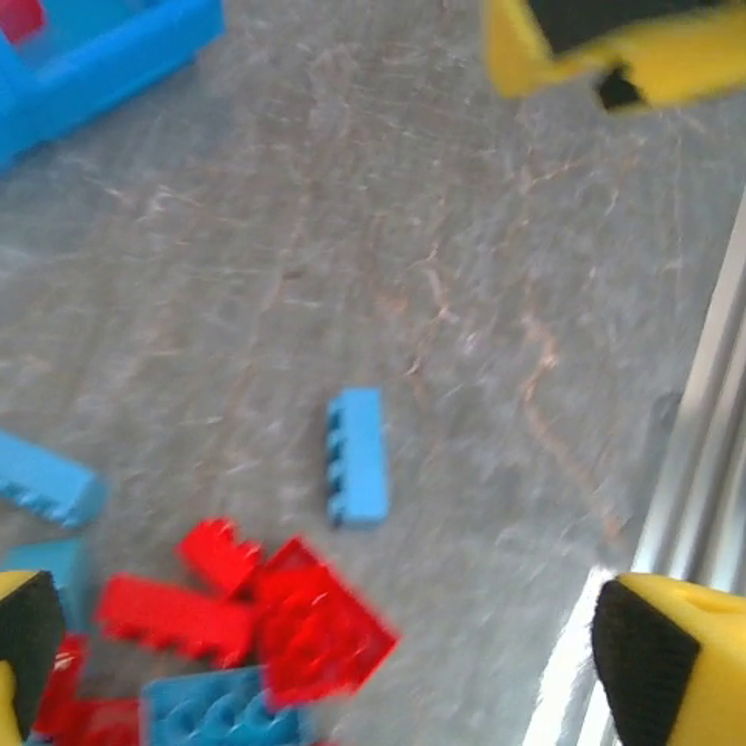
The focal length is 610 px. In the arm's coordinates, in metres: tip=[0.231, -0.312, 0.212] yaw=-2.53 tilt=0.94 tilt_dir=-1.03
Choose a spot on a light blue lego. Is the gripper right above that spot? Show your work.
Light blue lego: pixel (218, 707)
Going straight down, the gripper lands at: (298, 658)
Offset right in the image ≈ -0.031 m
Offset up in the image ≈ -0.018 m
Image right, in the arm's axes = (cos(yaw), sin(yaw)) = (cos(-2.53), sin(-2.53)) = (-0.819, -0.574)
Image up, in the arm's axes = (-sin(yaw), cos(yaw)) = (0.574, -0.819)
Move = offset right × image right + offset up × image up = -0.031 × (-0.819, -0.574) + (-0.018) × (0.574, -0.819) = (0.015, 0.033) m
Goal = tip + move = (0.231, -0.312) + (0.015, 0.033) = (0.246, -0.279) m
Distance to move = √(0.015² + 0.033²) = 0.036 m
Lined up (within 0.02 m)? 0.036 ≥ 0.02, so no
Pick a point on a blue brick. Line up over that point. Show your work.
Blue brick: pixel (38, 481)
Going straight down, the gripper lands at: (298, 658)
Offset right in the image ≈ -0.115 m
Offset up in the image ≈ 0.072 m
Image right, in the arm's axes = (cos(yaw), sin(yaw)) = (cos(-2.53), sin(-2.53)) = (-0.819, -0.574)
Image up, in the arm's axes = (-sin(yaw), cos(yaw)) = (0.574, -0.819)
Move = offset right × image right + offset up × image up = -0.115 × (-0.819, -0.574) + 0.072 × (0.574, -0.819) = (0.136, 0.007) m
Goal = tip + move = (0.231, -0.312) + (0.136, 0.007) = (0.367, -0.305) m
Distance to move = √(0.136² + 0.007²) = 0.136 m
Lined up before moving (within 0.02 m)? 0.136 ≥ 0.02, so no
